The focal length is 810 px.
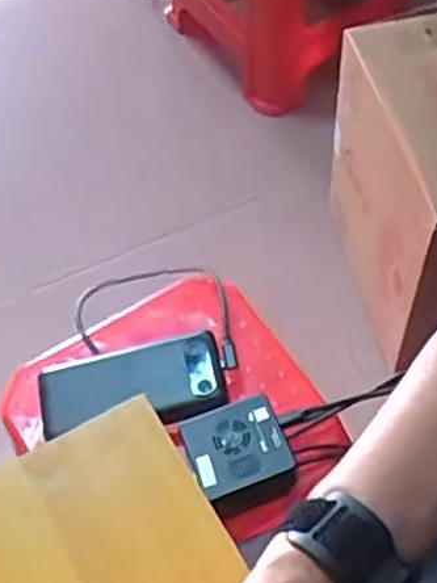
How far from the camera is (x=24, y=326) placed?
1042 mm

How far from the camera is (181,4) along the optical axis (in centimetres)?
122.3

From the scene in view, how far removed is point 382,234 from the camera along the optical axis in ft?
2.90

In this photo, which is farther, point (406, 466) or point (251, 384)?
point (251, 384)

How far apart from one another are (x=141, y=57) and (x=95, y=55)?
0.279 ft

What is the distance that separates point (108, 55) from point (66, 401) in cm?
87.2

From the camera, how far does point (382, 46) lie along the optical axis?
836 millimetres

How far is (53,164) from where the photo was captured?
1.46m

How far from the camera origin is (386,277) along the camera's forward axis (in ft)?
2.92

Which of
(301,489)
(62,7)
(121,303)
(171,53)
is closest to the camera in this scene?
(301,489)

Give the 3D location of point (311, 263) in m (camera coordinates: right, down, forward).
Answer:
(0.118, -0.034, 1.020)

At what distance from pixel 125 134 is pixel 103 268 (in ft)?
1.72

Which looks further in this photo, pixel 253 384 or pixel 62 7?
pixel 62 7

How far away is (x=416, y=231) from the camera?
795mm

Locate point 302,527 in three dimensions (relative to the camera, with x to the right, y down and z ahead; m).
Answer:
(0.037, 0.105, 0.350)

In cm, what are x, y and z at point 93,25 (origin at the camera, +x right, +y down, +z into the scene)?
(-19.4, -41.8, 136.7)

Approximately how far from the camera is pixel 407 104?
2.642 feet

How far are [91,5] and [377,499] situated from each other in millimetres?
1153

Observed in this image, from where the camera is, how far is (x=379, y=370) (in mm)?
1069

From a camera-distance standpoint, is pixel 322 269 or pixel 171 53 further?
pixel 171 53

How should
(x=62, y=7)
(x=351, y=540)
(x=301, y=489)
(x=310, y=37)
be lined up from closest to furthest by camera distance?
(x=351, y=540) < (x=301, y=489) < (x=310, y=37) < (x=62, y=7)

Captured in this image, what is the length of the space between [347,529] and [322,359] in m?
0.71

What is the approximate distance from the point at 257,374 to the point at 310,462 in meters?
0.10
